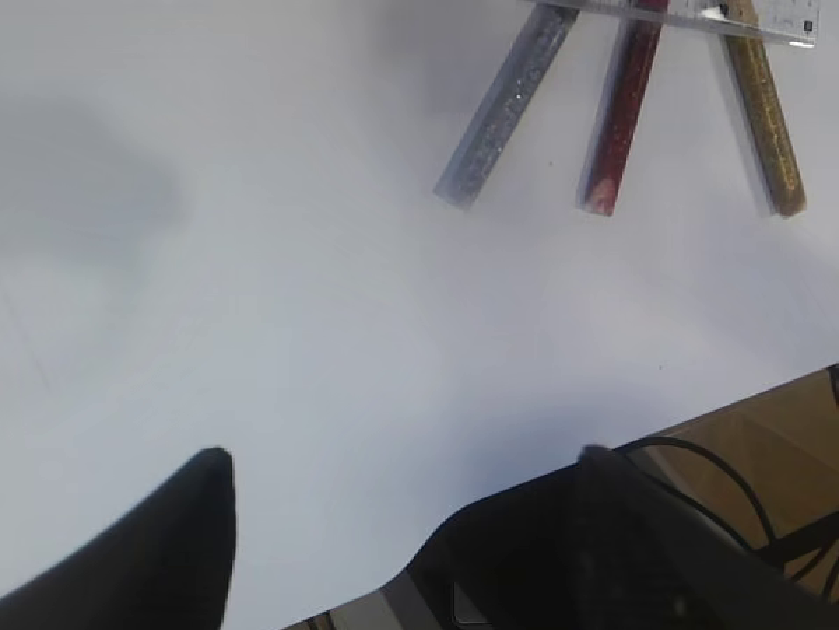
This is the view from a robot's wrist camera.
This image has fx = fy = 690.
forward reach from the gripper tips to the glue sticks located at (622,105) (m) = 0.243
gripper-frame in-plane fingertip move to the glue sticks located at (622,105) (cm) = 10.6 to the right / 4.6 up
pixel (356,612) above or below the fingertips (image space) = below
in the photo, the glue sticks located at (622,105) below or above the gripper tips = above
